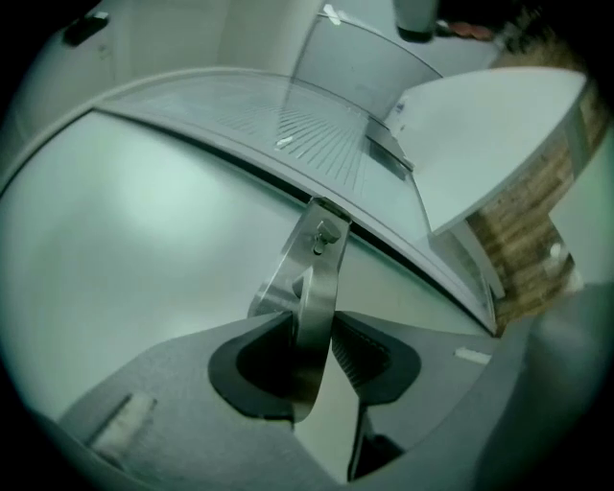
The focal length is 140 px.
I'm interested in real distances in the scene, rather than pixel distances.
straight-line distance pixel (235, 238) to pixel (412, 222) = 40.6 cm
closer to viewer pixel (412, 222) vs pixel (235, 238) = pixel (235, 238)
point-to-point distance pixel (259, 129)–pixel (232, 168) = 17.4 cm
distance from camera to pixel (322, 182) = 21.6 cm
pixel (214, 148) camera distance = 18.6 cm
